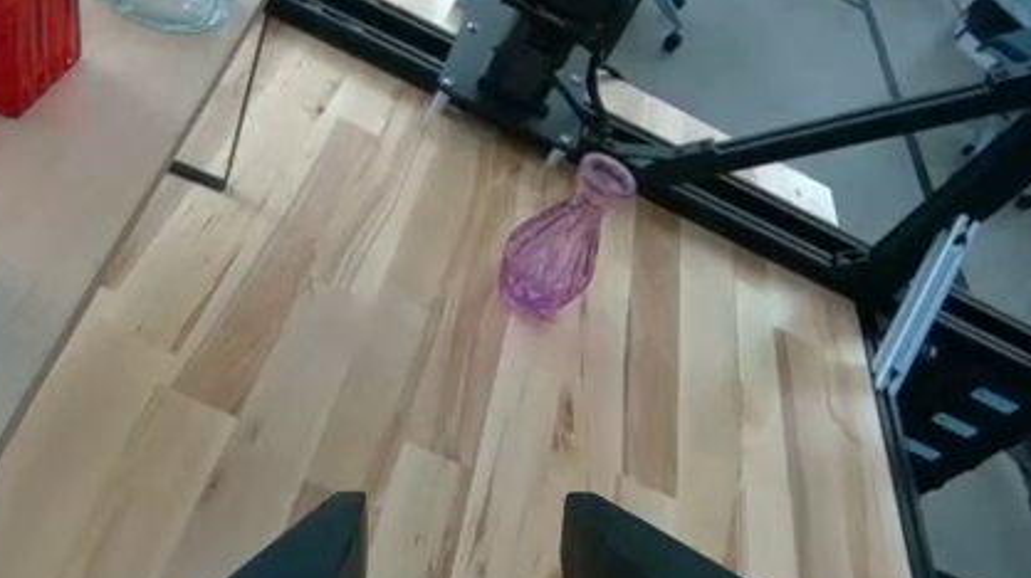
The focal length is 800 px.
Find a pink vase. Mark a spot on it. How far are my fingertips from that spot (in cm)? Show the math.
Where the fingertips would meet: pixel (477, 530), depth ≈ 11.0 cm
Pink vase: pixel (550, 255), depth ≈ 51.7 cm
Forward = object depth - fingertip depth = 51.7 - 11.0 = 40.7 cm
Right of the fingertips ≈ 8.5 cm
Down from the fingertips ≈ -10.6 cm
Distance = sqrt(forward^2 + right^2 + down^2) = sqrt(40.7^2 + 8.5^2 + (-10.6)^2) = 42.9 cm
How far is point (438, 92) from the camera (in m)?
0.67
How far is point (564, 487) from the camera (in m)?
0.47
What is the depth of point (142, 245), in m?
0.47
